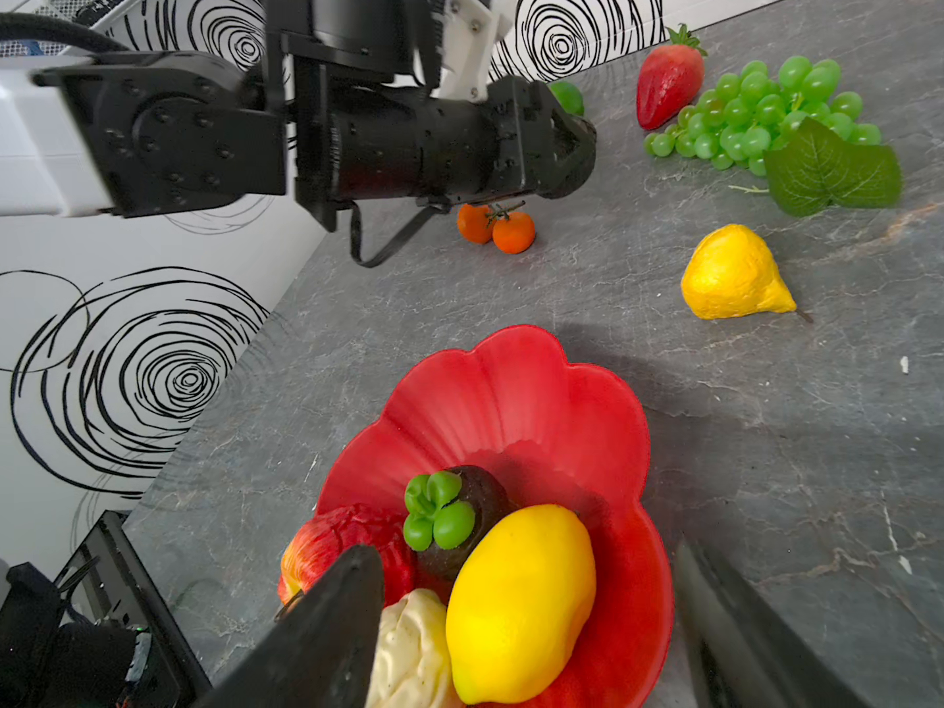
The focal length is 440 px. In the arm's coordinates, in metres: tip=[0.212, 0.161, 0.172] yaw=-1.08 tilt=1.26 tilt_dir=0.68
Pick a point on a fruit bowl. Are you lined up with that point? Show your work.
Fruit bowl: at (498, 407)
Where the gripper would land if lowered straight down: (712, 653)
Error right in the picture ≈ -0.109 m
Error up in the picture ≈ 0.143 m
Picture right, in the arm's axes = (cos(yaw), sin(yaw)) = (cos(-1.08), sin(-1.08)) = (0.471, -0.882)
Picture up, in the arm's axes = (-sin(yaw), cos(yaw)) = (0.882, 0.471)
Move = error right × picture right + error up × picture up = -0.109 × (0.471, -0.882) + 0.143 × (0.882, 0.471) = (0.075, 0.163) m
New position = tip + move = (0.212, 0.161) + (0.075, 0.163) = (0.287, 0.324) m
Distance to move = √(0.075² + 0.163²) = 0.179 m
Lined up (within 0.02 m)? 0.179 ≥ 0.02, so no
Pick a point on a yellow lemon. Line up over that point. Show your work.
Yellow lemon: at (731, 284)
Where the gripper would land if lowered straight down: (712, 653)
Error right in the picture ≈ 0.065 m
Error up in the picture ≈ 0.151 m
Picture right, in the arm's axes = (cos(yaw), sin(yaw)) = (cos(-1.08), sin(-1.08)) = (0.471, -0.882)
Picture up, in the arm's axes = (-sin(yaw), cos(yaw)) = (0.882, 0.471)
Move = error right × picture right + error up × picture up = 0.065 × (0.471, -0.882) + 0.151 × (0.882, 0.471) = (0.164, 0.014) m
New position = tip + move = (0.212, 0.161) + (0.164, 0.014) = (0.376, 0.175) m
Distance to move = √(0.164² + 0.014²) = 0.165 m
Lined up before moving (within 0.02 m)? 0.165 ≥ 0.02, so no
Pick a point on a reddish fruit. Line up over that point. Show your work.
Reddish fruit: at (669, 81)
Where the gripper would land if lowered straight down: (712, 653)
Error right in the picture ≈ 0.085 m (measured parallel to the ground, though from here the point appears left of the landing spot)
Error up in the picture ≈ 0.392 m
Picture right, in the arm's axes = (cos(yaw), sin(yaw)) = (cos(-1.08), sin(-1.08)) = (0.471, -0.882)
Picture up, in the arm's axes = (-sin(yaw), cos(yaw)) = (0.882, 0.471)
Move = error right × picture right + error up × picture up = 0.085 × (0.471, -0.882) + 0.392 × (0.882, 0.471) = (0.386, 0.110) m
New position = tip + move = (0.212, 0.161) + (0.386, 0.110) = (0.598, 0.271) m
Distance to move = √(0.386² + 0.110²) = 0.401 m
Lined up before moving (within 0.02 m)? 0.401 ≥ 0.02, so no
